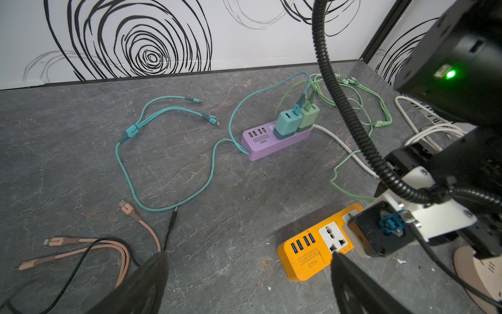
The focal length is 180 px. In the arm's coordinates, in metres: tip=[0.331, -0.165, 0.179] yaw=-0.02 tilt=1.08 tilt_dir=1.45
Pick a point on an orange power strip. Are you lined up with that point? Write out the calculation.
Orange power strip: at (306, 253)
Going straight down, the gripper lands at: (224, 277)
Error right in the picture ~ 0.108 m
Error up in the picture ~ 0.025 m
Picture right, in the arm's axes = (cos(yaw), sin(yaw)) = (cos(-0.02), sin(-0.02)) = (1.000, -0.020)
Picture up, in the arm's axes = (-sin(yaw), cos(yaw)) = (0.020, 1.000)
Move = error right * picture right + error up * picture up = 0.108 * (1.000, -0.020) + 0.025 * (0.020, 1.000) = (0.108, 0.023) m
Target = tip + move = (0.331, -0.165) + (0.108, 0.023) = (0.439, -0.142) m
Distance to move = sqrt(0.108**2 + 0.023**2) = 0.110 m
Lined up (within 0.02 m)? 0.110 >= 0.02, so no
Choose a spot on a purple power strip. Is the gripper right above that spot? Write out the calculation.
Purple power strip: at (260, 142)
Going straight down, the gripper lands at: (224, 277)
Error right in the picture ~ 0.051 m
Error up in the picture ~ 0.201 m
Picture right, in the arm's axes = (cos(yaw), sin(yaw)) = (cos(-0.02), sin(-0.02)) = (1.000, -0.020)
Picture up, in the arm's axes = (-sin(yaw), cos(yaw)) = (0.020, 1.000)
Move = error right * picture right + error up * picture up = 0.051 * (1.000, -0.020) + 0.201 * (0.020, 1.000) = (0.055, 0.200) m
Target = tip + move = (0.331, -0.165) + (0.055, 0.200) = (0.386, 0.035) m
Distance to move = sqrt(0.055**2 + 0.200**2) = 0.207 m
Lined up (within 0.02 m)? 0.207 >= 0.02, so no
